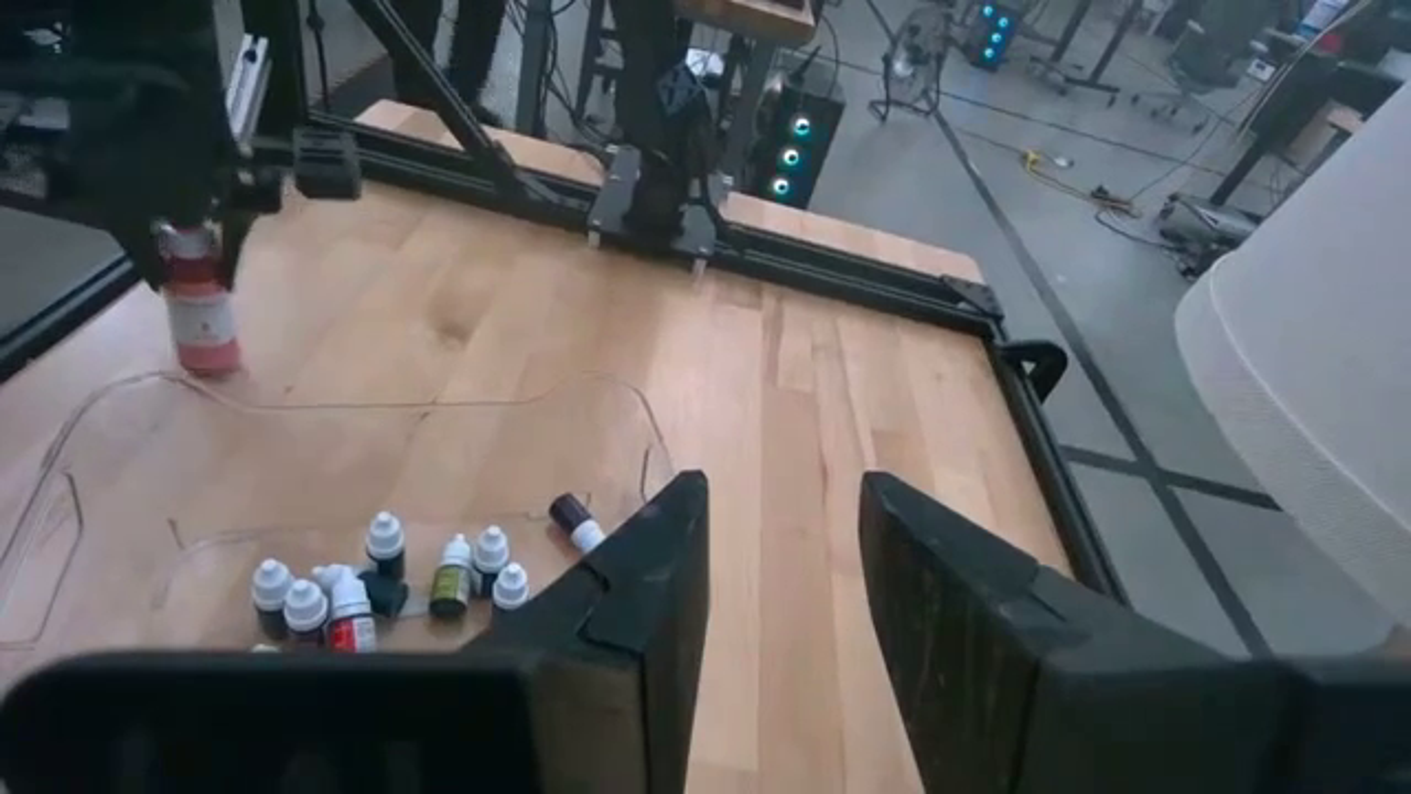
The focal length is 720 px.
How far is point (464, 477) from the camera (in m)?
0.456
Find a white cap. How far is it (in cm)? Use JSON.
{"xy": [272, 576], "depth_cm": 33.2}
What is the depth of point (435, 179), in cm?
69.5
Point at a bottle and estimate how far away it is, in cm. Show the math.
Location: (448, 605)
Edges: (446, 616), (461, 533)
Size in the image = √((461 - 446)² + (616 - 533)²) = 84 px
Real size ≈ 4.7 cm
Distance = focal length × real size / size in the image = 720 × 4.7 / 84 = 40.3 cm
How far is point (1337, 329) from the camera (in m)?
0.162
